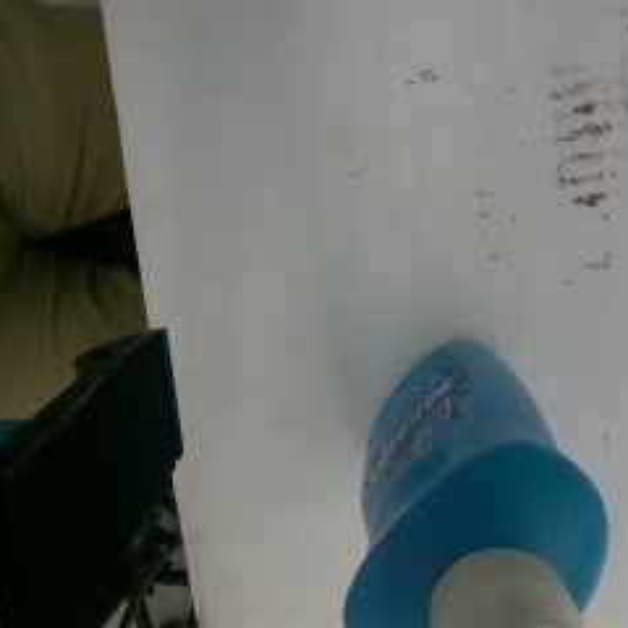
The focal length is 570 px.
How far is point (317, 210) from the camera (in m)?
0.30
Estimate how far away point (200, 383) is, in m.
0.31
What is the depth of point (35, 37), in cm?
41.7
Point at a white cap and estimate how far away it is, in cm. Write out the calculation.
Pixel: (501, 590)
Edge pixels: (435, 587), (563, 587)
Apparent size = 563 - 435 = 128 px
Real size ≈ 2.8 cm
Depth = focal length · real size / apparent size = 570 · 2.8 / 128 = 12.5 cm
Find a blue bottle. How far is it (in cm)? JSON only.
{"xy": [485, 516], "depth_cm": 13.8}
